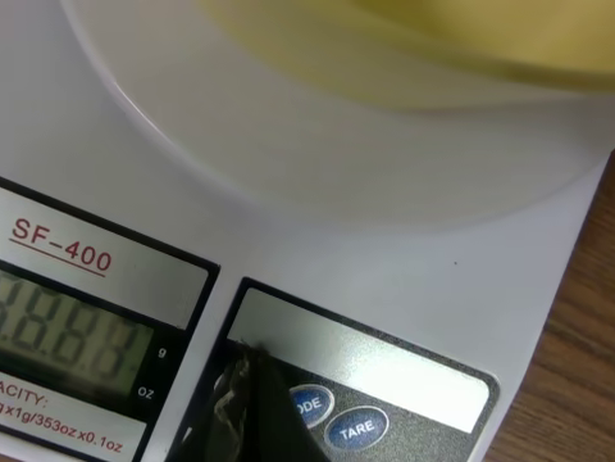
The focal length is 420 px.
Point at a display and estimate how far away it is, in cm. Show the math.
Pixel: (10, 315)
Edges: (18, 354), (44, 287)
Apparent size = sqrt((44 - 18)**2 + (354 - 287)**2) = 72 px
True size ~ 1.7 cm
Depth = focal length * true size / apparent size = 420 * 1.7 / 72 = 9.9 cm
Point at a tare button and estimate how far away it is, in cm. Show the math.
Pixel: (358, 427)
Edges: (324, 437), (387, 421)
Apparent size = sqrt((387 - 324)**2 + (437 - 421)**2) = 65 px
True size ~ 1.5 cm
Depth = focal length * true size / apparent size = 420 * 1.5 / 65 = 9.7 cm
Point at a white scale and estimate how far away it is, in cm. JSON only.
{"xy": [443, 204], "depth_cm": 8.5}
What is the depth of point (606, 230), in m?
0.13
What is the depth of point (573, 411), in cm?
12.5
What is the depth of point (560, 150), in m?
0.09
